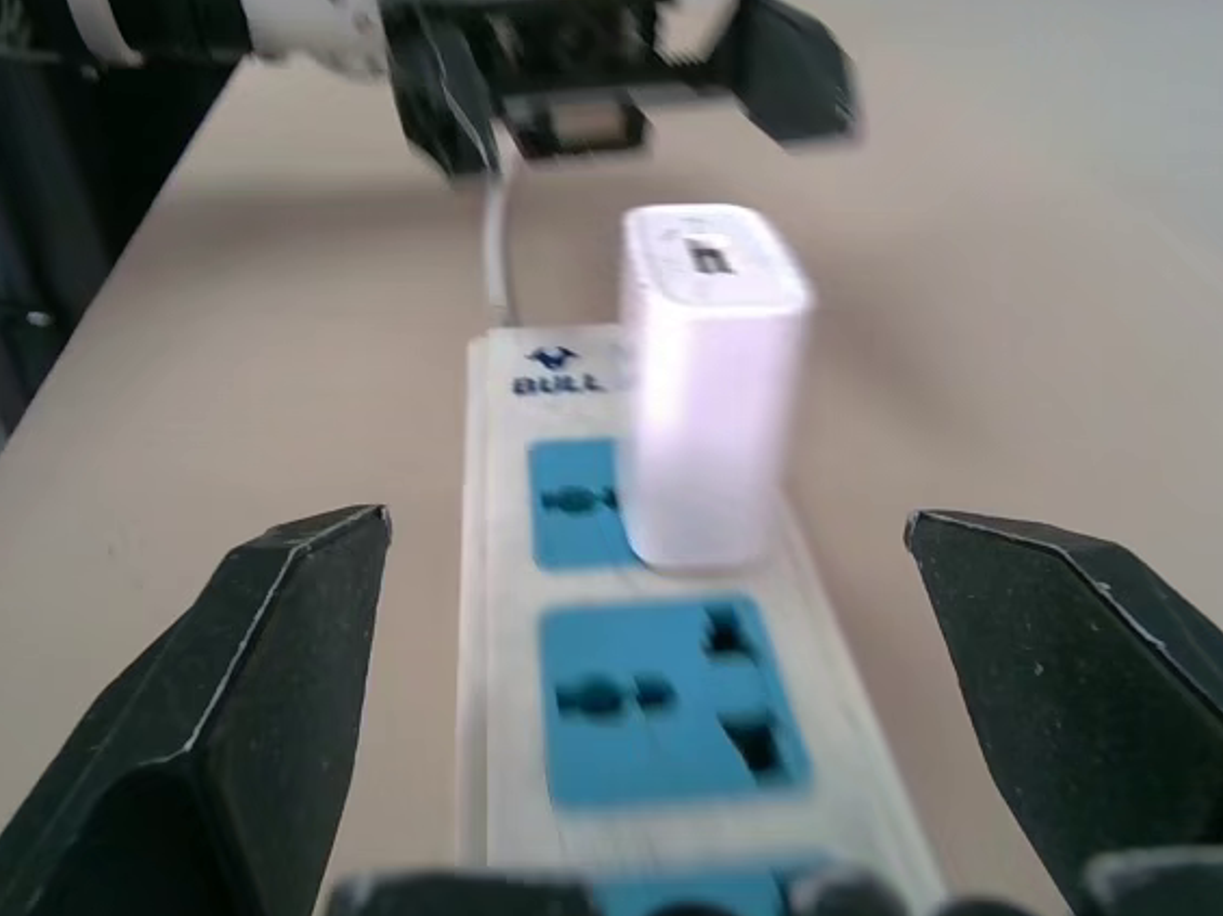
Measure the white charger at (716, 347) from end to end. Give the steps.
Physical size ~ 6.5 cm
Edges: (713, 568), (718, 204)
Size in pixels = sqrt((718 - 713)**2 + (568 - 204)**2) = 364 px
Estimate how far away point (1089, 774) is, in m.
0.071
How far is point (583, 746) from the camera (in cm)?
13.2
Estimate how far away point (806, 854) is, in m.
0.121
